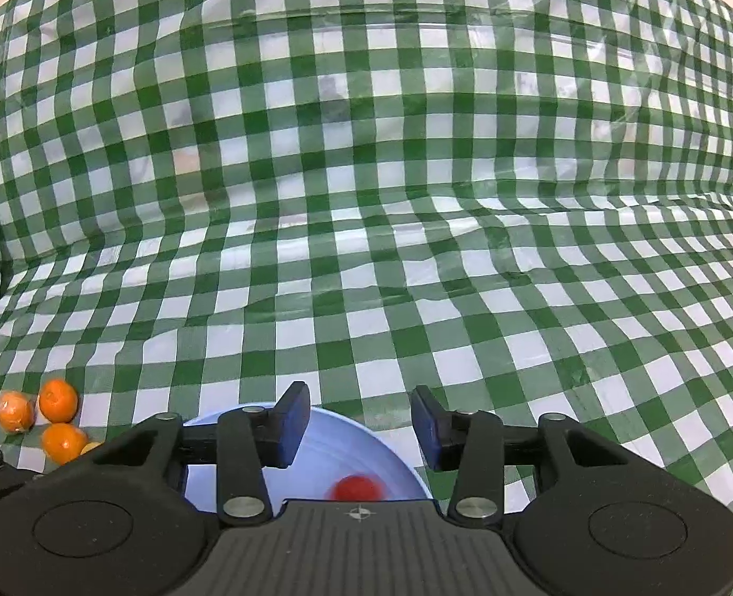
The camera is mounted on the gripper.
Prompt: between the surface at column 101, row 428 and the green-and-white checked cloth at column 365, row 210 which is further from camera
Response: green-and-white checked cloth at column 365, row 210

Prompt: Checking: how far is the surface at column 503, row 155 from my camera right now? Measure in inches. Number only.
Response: 18.7

Prompt: From this vantage point, how far off is the surface at column 368, row 155? Measure in inches. Number only.
Response: 18.0

